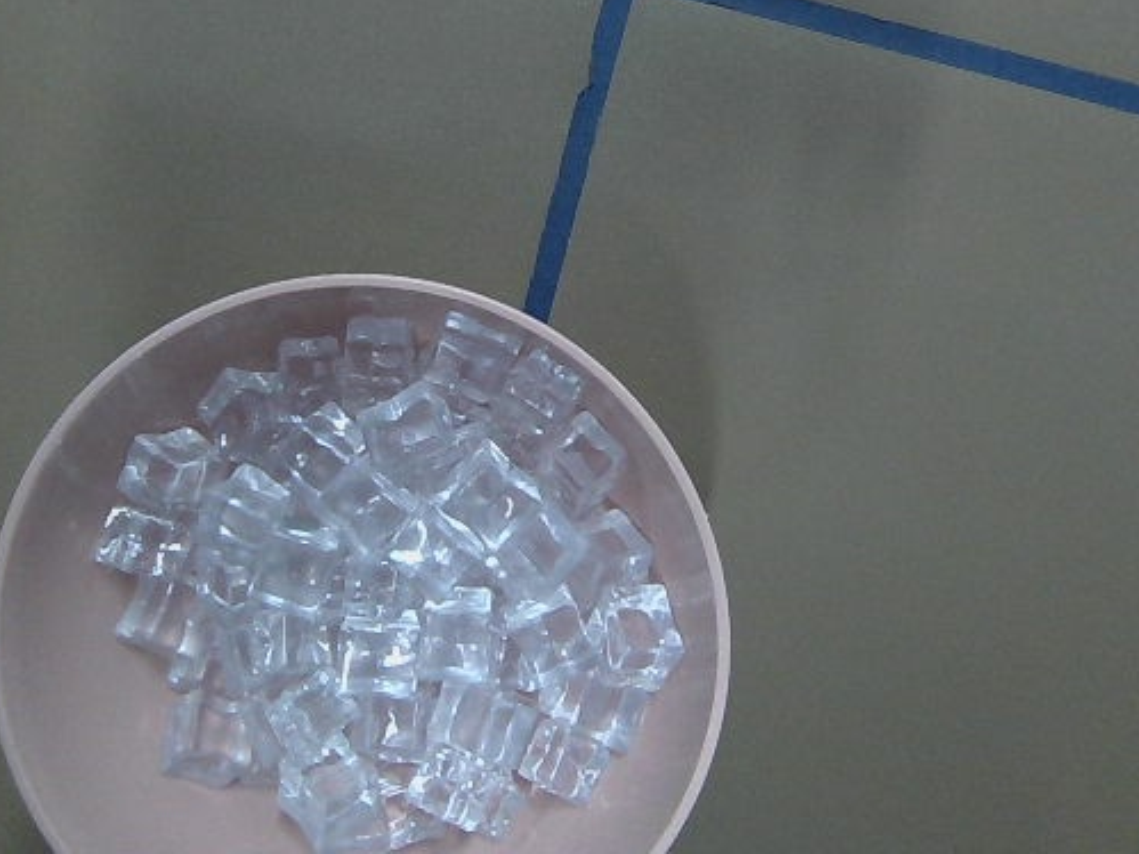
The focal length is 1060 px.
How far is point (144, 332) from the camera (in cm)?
38.1
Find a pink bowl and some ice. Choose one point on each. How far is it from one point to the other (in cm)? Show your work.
Pink bowl: pixel (78, 704), depth ≈ 31.8 cm
Ice: pixel (567, 763), depth ≈ 33.1 cm
Gap in the image plane ≈ 15.0 cm
Depth gap = 33.1 - 31.8 = 1.3 cm
Straight-line distance = √(gap in the image plane² + depth gap²) = √(15.0² + 1.3²) = 15.1 cm
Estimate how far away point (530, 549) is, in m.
0.326
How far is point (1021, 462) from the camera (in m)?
0.380
